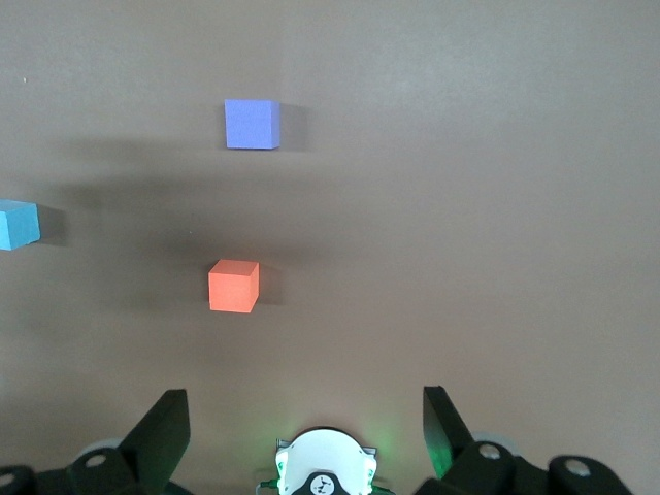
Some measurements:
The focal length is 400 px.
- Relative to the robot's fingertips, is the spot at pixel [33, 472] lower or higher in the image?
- The spot at pixel [33, 472] is lower in the image.
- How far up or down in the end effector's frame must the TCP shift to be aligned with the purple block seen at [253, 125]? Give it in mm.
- The gripper should go 177 mm up.
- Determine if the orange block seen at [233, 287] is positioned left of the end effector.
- Yes
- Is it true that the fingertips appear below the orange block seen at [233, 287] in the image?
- Yes.
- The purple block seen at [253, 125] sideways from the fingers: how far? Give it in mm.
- Probably 88 mm left.
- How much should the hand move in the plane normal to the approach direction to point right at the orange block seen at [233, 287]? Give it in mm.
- Move 131 mm left and 46 mm down.
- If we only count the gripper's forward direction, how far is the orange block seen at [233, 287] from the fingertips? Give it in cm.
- Looks like 42.5 cm.
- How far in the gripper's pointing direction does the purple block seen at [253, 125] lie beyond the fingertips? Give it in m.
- 0.373 m along the approach axis.
